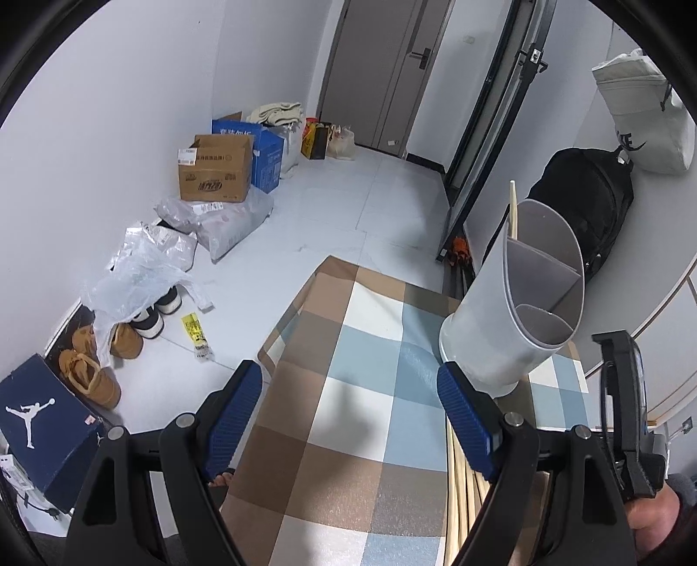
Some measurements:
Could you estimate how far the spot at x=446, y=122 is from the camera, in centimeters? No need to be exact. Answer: Approximately 182 centimeters.
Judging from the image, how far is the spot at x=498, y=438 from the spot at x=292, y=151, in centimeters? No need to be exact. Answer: Roughly 150 centimeters.
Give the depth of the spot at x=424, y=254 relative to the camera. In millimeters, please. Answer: Its depth is about 1165 millimeters.
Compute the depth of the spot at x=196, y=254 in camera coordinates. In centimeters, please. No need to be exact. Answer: About 85 centimeters from the camera.
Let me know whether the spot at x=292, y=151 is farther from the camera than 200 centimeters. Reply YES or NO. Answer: NO
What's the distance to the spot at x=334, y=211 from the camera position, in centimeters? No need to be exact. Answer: About 124 centimeters.
